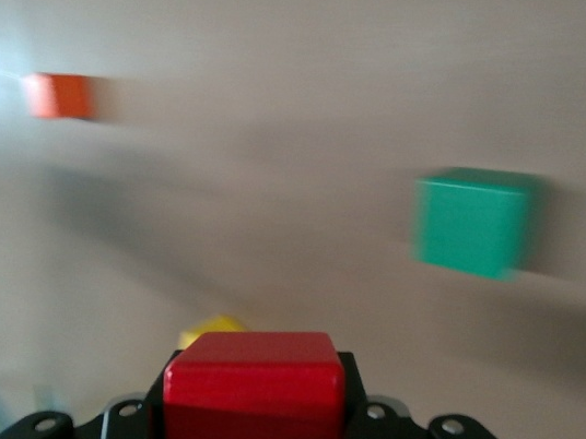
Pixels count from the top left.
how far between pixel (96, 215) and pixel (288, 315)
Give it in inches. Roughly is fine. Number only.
13
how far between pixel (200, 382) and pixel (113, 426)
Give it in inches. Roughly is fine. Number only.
1
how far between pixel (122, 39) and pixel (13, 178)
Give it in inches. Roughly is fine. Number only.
18
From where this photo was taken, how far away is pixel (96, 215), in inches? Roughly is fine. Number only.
23
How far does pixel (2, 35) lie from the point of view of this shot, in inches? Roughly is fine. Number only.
25
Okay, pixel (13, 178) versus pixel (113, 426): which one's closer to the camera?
pixel (113, 426)
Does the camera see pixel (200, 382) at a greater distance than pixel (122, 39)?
No
